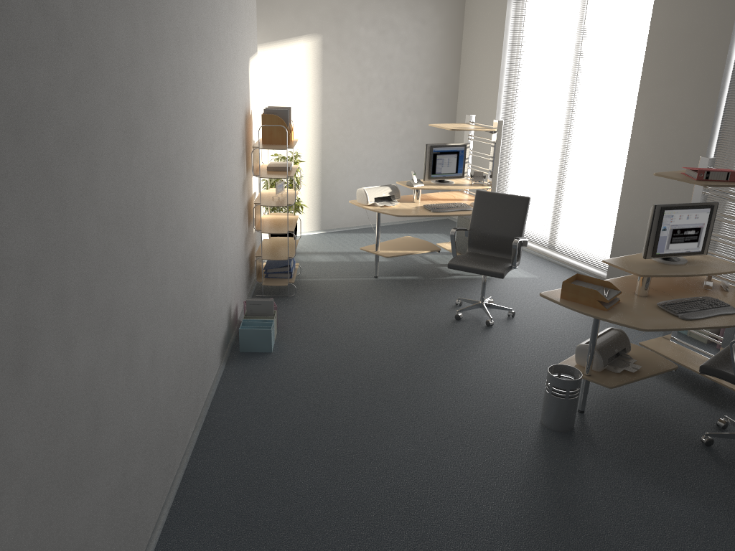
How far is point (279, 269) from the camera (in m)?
6.117
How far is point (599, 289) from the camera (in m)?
4.096
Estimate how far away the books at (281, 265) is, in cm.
613.4
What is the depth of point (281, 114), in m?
5.870
